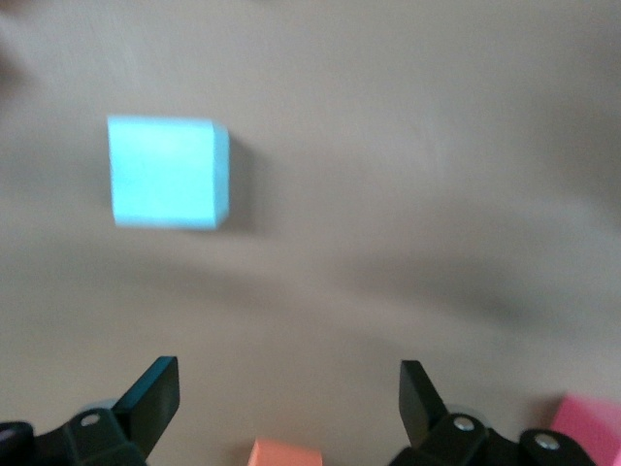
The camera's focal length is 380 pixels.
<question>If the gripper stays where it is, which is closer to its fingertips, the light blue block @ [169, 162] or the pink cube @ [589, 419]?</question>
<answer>light blue block</answer>
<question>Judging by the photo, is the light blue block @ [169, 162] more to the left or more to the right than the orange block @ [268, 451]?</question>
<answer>left</answer>
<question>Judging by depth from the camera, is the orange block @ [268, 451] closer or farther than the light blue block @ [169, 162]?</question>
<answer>farther</answer>
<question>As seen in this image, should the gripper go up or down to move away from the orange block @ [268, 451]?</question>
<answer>up</answer>
